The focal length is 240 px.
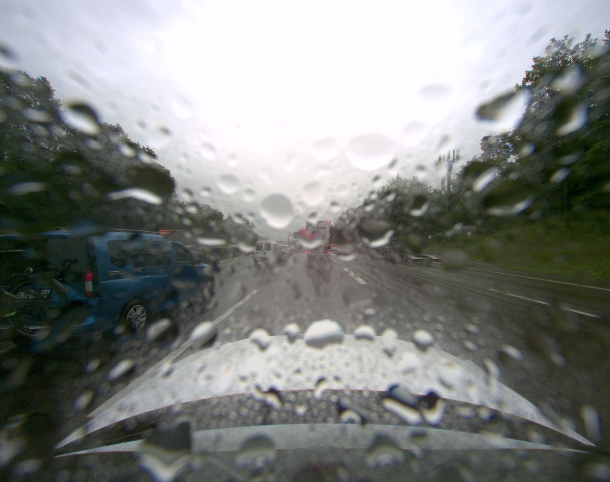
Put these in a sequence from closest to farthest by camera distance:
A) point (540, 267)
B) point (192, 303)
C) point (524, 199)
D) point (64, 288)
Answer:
point (64, 288) < point (192, 303) < point (540, 267) < point (524, 199)

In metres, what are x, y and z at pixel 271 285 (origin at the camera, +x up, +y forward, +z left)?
(-3.44, 18.89, 2.59)

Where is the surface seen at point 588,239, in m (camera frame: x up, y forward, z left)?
(0.07, 13.48, -16.60)

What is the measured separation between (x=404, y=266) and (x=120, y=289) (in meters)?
14.9

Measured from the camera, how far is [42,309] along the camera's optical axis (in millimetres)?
2856

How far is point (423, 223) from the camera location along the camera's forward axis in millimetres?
45460

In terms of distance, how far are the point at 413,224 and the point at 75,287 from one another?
156 feet

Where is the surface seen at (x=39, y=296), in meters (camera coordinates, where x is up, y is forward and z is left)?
(-0.60, 2.76, 2.90)

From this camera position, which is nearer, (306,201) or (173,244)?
(173,244)

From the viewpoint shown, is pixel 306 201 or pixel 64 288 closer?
pixel 64 288

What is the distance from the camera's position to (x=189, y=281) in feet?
18.8

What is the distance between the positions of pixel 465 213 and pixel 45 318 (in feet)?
196

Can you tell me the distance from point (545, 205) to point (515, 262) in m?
15.8

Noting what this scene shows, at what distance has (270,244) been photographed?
1907 centimetres

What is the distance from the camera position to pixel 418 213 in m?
45.6

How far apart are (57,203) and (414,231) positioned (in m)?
65.5

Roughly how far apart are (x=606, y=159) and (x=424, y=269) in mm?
11874

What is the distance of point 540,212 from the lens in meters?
24.1

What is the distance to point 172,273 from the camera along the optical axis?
17.0ft

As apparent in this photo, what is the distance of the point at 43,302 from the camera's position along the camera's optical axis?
9.10 ft

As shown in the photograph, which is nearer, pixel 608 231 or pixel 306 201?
pixel 608 231

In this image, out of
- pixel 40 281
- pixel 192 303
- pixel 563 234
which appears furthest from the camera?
pixel 563 234

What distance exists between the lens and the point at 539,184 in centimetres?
2431
